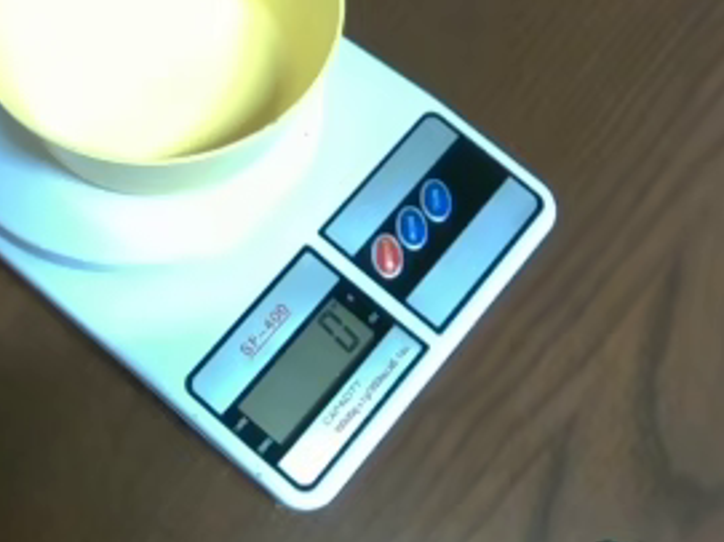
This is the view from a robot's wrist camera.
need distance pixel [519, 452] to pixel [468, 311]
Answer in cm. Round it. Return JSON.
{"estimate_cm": 5}
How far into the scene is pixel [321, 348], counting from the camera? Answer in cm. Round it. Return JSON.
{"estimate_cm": 30}
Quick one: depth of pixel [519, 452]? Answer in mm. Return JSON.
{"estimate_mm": 315}
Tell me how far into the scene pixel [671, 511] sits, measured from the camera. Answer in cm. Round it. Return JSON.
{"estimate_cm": 32}
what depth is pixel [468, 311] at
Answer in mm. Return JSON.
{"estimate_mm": 317}
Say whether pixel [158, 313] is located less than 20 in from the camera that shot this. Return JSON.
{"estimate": true}
